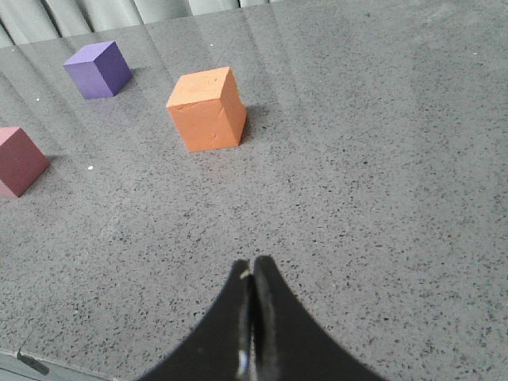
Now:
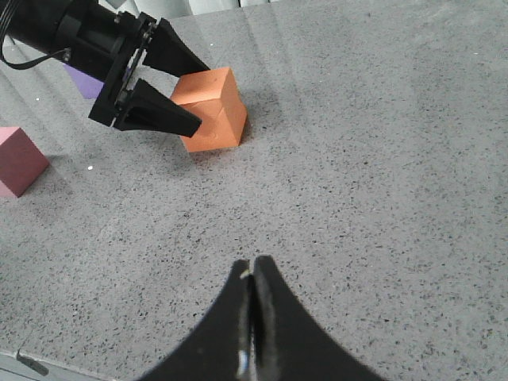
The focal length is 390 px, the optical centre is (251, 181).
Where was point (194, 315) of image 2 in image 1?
[195, 314]
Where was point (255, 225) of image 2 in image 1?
[255, 225]
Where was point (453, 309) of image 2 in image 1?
[453, 308]
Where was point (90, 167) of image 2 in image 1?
[90, 167]
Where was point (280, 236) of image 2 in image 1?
[280, 236]
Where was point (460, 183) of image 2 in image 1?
[459, 183]
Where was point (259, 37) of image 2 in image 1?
[258, 38]
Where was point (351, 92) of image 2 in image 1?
[350, 92]
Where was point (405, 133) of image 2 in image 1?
[404, 133]
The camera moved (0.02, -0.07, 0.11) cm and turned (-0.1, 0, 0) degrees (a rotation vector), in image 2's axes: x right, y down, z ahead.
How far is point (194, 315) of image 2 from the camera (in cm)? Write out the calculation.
In image 1: (195, 314)
Lens distortion: small
Without the rotation = (195, 314) rotated by (0.1, 0, 0) degrees = (195, 313)
Shift in y = 313 - 315 = -2 px, too small to triangulate
Depth by eye ≈ 28.2 cm
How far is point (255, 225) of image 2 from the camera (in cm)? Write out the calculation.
In image 1: (255, 225)
Lens distortion: small
Without the rotation = (255, 225) rotated by (0.1, 0, 0) degrees = (255, 224)
Shift in y = 224 - 225 = -1 px, too small to triangulate
Depth by eye ≈ 32.8 cm
